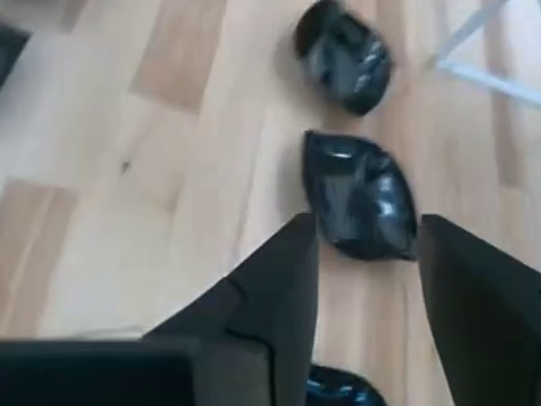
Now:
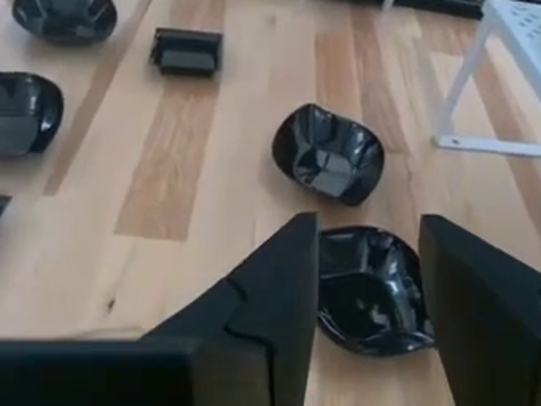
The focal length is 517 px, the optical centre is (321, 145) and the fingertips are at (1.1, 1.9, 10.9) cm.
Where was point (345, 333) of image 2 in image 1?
[328, 232]
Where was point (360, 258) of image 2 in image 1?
[355, 170]
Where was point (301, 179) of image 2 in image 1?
[313, 74]
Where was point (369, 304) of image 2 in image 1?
[357, 214]
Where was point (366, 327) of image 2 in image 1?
[348, 231]
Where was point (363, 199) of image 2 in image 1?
[366, 112]
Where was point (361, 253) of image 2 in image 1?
[357, 166]
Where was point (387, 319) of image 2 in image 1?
[369, 228]
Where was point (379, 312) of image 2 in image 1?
[362, 222]
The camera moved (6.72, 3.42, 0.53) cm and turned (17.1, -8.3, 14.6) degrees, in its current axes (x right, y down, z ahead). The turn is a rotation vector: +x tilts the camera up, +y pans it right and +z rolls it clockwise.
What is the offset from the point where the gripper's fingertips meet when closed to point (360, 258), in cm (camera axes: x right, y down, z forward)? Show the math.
Same point in image 1: (355, 170)
Lens distortion: small
With the camera's turn undone = (355, 170) rotated by (-17.1, 8.3, -14.6) degrees = (462, 312)
Disparity in x = 462 - 360 = 102 px
Pixels from centre = 462 - 321 = 141 px
Depth = (focal length * move right - pixels from centre * move ahead) / disparity = (517 * 6.72 - 141 * 0.53) / 102 = (3474.24 - 74.73) / 102 = 3399.51 / 102 = 33.3 cm
Right of the camera = (x - centre x) * depth / focal length = (360 - 321) * 33.3 / 517 = 2.5 cm
Down from the camera = (y - centre y) * depth / focal length = (258 - 145) * 33.3 / 517 = 7.3 cm
From the fingertips = (right, down, depth) - fingertips = (2.5, 7.3, 33.3) - (1.1, 1.9, 10.9) = (1.4, 5.4, 22.4) cm
Between the fingers? no
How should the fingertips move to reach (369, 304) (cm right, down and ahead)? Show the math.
Same point in image 1: (357, 214)
Lens distortion: small
With the camera's turn undone = (357, 214) rotated by (-17.1, 8.3, -14.6) degrees = (479, 362)
Disparity in x = 479 - 369 = 110 px
Pixels from centre = 479 - 321 = 158 px
Depth = (focal length * move right - pixels from centre * move ahead) / disparity = (517 * 6.72 - 158 * 0.53) / 110 = (3474.24 - 83.74) / 110 = 3390.5 / 110 = 30.8 cm
Right of the camera = (x - centre x) * depth / focal length = (369 - 321) * 30.8 / 517 = 2.9 cm
Down from the camera = (y - centre y) * depth / focal length = (304 - 145) * 30.8 / 517 = 9.5 cm
From the fingertips = (right, down, depth) - fingertips = (2.9, 9.5, 30.8) - (1.1, 1.9, 10.9) = (1.8, 7.6, 19.9) cm
Between the fingers? no
